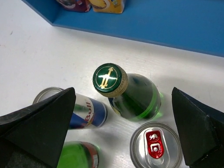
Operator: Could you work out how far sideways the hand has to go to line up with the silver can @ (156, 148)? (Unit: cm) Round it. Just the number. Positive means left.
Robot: -3
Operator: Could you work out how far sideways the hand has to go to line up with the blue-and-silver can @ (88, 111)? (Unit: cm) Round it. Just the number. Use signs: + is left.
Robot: +5
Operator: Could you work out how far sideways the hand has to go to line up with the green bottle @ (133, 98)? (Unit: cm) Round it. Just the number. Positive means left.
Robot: -1
